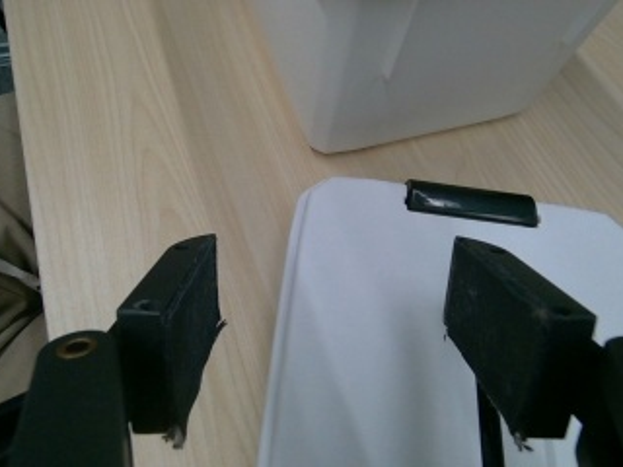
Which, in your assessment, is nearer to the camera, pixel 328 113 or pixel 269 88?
pixel 328 113

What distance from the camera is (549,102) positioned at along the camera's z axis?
308mm

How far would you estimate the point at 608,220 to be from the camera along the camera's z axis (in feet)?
0.763

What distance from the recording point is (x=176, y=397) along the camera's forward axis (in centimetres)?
7.2

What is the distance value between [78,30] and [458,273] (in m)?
0.312

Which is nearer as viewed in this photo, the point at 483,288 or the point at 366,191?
the point at 483,288

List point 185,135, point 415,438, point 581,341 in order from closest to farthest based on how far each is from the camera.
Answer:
point 581,341, point 415,438, point 185,135

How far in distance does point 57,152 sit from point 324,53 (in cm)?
16.9

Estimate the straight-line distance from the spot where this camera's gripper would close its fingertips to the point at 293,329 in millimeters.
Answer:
86

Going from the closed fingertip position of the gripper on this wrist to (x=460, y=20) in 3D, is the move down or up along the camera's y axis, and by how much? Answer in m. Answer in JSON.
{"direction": "up", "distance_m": 0.102}

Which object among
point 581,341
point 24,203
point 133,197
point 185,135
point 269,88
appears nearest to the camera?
point 581,341

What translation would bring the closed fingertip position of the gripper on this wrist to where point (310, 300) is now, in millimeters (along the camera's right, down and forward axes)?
(-4, 25, 84)

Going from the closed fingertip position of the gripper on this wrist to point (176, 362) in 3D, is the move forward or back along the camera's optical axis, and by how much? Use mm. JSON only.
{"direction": "back", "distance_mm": 40}

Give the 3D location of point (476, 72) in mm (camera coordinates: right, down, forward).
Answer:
(89, -88, 234)

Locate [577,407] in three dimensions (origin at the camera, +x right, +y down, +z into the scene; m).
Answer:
(0.045, 0.029, 0.073)

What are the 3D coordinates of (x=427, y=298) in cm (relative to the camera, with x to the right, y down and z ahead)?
(5.5, 3.1, 20.3)

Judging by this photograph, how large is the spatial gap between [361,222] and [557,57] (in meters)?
0.153

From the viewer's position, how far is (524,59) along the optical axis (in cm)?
23.7

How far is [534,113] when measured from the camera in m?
0.301

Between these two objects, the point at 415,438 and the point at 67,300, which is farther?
the point at 67,300

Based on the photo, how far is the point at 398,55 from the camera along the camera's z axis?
198 mm

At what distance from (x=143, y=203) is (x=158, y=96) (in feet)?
0.261

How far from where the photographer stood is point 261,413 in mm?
198

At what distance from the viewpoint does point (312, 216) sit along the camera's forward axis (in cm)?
21.6

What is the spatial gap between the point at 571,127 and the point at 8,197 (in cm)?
42.0

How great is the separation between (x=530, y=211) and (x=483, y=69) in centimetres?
8.1

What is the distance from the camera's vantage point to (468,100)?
256 millimetres
